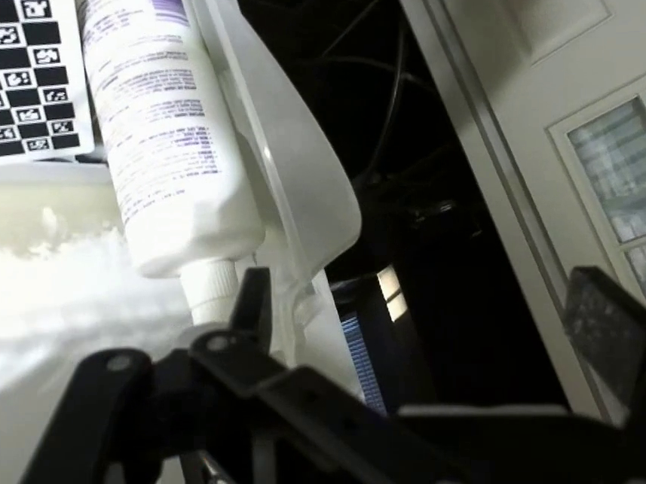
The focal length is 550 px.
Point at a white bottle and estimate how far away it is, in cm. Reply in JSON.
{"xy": [185, 199], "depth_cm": 30.9}
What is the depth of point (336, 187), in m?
0.31
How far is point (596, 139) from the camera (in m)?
1.31
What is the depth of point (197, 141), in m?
0.32
